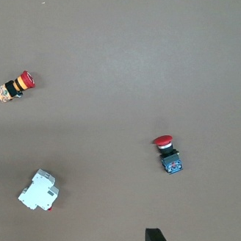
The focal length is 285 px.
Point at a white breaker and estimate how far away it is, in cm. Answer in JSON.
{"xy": [39, 193], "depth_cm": 61.4}
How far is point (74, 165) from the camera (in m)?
0.638
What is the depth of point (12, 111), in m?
0.623
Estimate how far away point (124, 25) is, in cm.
59.2
